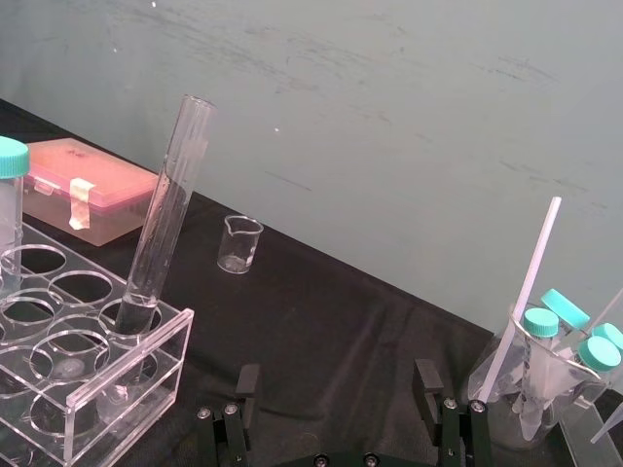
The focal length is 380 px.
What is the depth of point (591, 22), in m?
0.547
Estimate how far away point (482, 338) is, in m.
0.440
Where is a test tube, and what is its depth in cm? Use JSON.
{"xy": [150, 291], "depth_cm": 18.1}
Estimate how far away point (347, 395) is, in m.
0.303
